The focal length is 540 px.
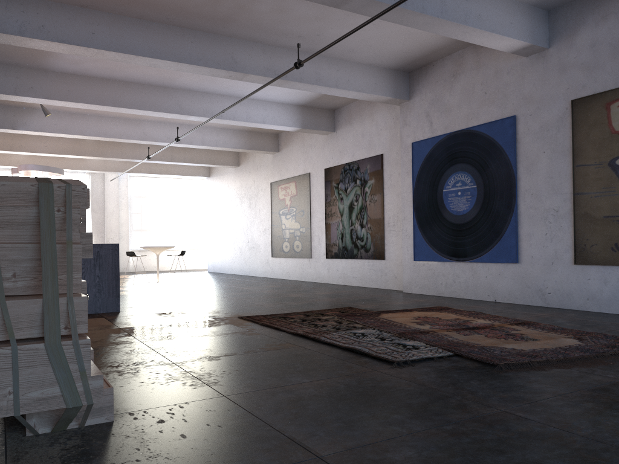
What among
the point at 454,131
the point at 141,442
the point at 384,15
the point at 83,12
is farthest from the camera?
the point at 454,131

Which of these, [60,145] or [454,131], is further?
[60,145]

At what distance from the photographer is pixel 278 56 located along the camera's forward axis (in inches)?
325

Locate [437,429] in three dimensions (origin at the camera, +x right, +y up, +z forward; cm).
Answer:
(50, -88, 253)

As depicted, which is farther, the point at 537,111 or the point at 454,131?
the point at 454,131

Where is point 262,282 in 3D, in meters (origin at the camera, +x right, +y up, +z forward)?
(-1.73, -0.96, 13.28)

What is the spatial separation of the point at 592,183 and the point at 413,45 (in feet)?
11.4

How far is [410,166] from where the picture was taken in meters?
9.62

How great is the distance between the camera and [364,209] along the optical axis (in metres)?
11.2

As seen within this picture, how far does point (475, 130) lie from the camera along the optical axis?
8283 mm

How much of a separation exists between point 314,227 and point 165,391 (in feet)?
32.4

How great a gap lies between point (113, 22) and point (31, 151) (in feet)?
28.6

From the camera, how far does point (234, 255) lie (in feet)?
57.7

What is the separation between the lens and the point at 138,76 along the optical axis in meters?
9.57

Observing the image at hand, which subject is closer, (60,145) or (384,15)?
(384,15)

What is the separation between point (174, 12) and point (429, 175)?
4.70 m

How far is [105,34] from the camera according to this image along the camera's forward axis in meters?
6.96

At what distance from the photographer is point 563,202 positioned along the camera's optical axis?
7.01m

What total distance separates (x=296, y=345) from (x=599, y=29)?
5348mm

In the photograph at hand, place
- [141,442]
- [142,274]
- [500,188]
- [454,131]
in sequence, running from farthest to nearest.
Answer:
[142,274]
[454,131]
[500,188]
[141,442]

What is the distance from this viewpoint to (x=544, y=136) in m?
7.25

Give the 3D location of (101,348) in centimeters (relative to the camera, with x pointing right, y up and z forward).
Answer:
(-205, -93, 476)

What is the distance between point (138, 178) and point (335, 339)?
18376 mm
